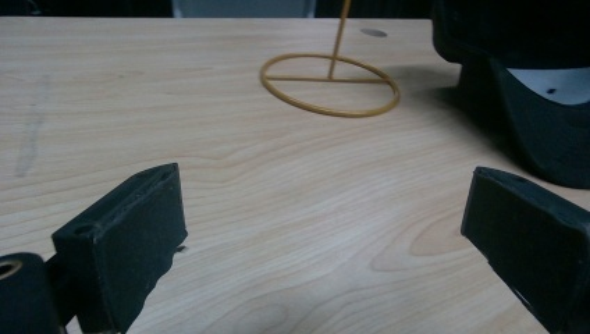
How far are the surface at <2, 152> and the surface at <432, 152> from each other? About 32.3 cm.
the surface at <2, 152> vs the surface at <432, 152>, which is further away The surface at <432, 152>.
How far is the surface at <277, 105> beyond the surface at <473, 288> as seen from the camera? About 13.1 cm.
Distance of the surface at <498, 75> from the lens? About 25.5 cm.
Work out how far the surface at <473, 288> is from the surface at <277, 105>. About 21.6 cm.
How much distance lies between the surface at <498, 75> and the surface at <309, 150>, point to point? About 17.5 cm.
